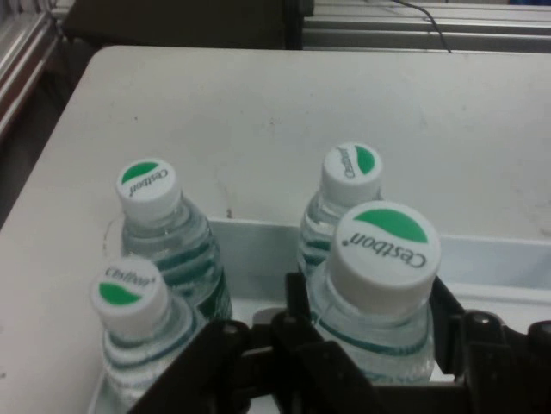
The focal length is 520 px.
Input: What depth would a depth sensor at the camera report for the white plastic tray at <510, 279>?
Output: roughly 39.3 cm
